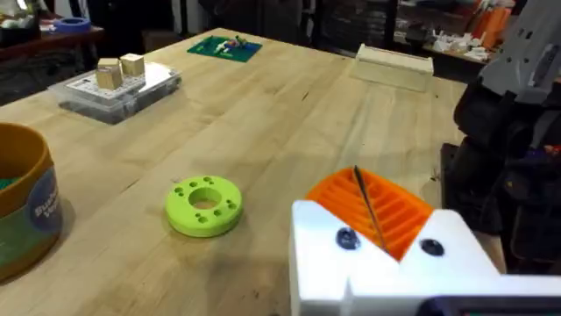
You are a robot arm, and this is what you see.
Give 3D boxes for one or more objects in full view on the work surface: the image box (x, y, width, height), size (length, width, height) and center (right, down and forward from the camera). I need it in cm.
lime green ring: [166, 176, 77, 61], [8.3, 8.3, 2.1], [-9.0, 5.8, 37.6] cm

